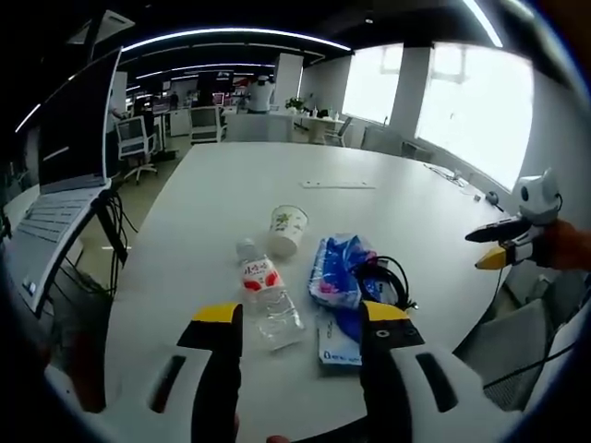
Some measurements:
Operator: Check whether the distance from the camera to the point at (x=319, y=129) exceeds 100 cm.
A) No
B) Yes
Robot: B
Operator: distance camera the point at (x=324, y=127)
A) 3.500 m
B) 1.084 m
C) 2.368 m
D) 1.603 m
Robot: A
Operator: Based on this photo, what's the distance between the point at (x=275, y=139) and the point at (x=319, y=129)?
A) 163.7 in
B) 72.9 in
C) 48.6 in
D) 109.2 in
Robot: D
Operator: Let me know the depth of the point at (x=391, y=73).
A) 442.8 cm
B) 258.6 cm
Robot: B
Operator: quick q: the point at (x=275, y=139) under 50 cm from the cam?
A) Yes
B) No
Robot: B
